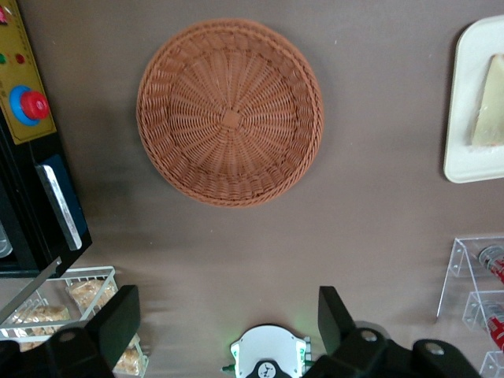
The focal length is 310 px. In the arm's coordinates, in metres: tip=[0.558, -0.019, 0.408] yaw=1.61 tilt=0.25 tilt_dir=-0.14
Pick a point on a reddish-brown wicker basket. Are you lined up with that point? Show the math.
Reddish-brown wicker basket: at (230, 113)
Where the gripper would land: (255, 131)
Error right in the picture ≈ -0.042 m
Error up in the picture ≈ 0.030 m
Picture right, in the arm's axes = (cos(yaw), sin(yaw)) = (cos(1.61), sin(1.61)) = (-0.039, 0.999)
Picture up, in the arm's axes = (-sin(yaw), cos(yaw)) = (-0.999, -0.039)
Move = error right * picture right + error up * picture up = -0.042 * (-0.039, 0.999) + 0.030 * (-0.999, -0.039) = (-0.028, -0.043) m
Target = tip + move = (0.558, -0.019) + (-0.028, -0.043) = (0.530, -0.062) m
Length of the move = sqrt((-0.028)^2 + (-0.043)^2) = 0.051 m
Lined up (within 0.02 m)? 0.051 >= 0.02, so no
